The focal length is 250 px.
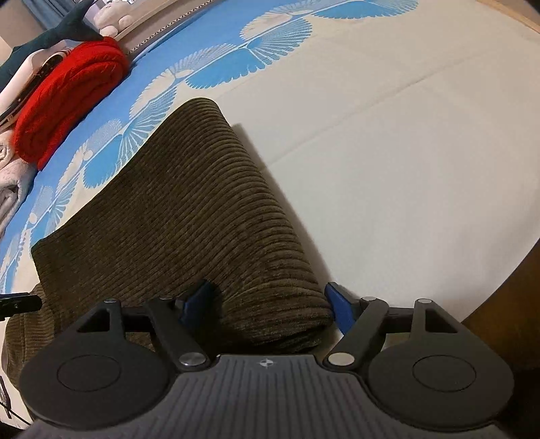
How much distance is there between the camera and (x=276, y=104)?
31.1 cm

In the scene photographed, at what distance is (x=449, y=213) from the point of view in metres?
0.178

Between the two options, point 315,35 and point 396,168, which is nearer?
point 396,168

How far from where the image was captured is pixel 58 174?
582 millimetres

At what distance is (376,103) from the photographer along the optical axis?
25.4 cm

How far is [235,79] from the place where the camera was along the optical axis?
0.381 m

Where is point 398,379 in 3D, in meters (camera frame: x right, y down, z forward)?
(0.031, 0.036, 0.046)

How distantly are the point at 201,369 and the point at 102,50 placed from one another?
1113mm

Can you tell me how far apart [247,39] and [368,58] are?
30.7 cm

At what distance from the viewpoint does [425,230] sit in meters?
0.182

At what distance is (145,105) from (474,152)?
61.1cm

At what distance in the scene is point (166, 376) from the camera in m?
0.049

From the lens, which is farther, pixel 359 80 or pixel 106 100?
pixel 106 100

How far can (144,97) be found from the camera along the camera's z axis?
515 millimetres

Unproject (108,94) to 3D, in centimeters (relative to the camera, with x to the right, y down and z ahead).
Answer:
(-61.1, -50.1, 72.2)

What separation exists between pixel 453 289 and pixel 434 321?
11.3 centimetres

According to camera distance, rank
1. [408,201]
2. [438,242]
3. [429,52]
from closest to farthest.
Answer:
1. [438,242]
2. [408,201]
3. [429,52]
